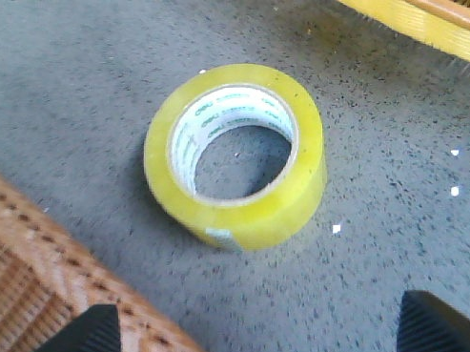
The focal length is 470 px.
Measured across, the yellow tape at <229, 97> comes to 11.0 cm.
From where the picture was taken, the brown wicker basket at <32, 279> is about 31.3 cm away.
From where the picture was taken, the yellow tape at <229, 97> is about 30.5 cm away.
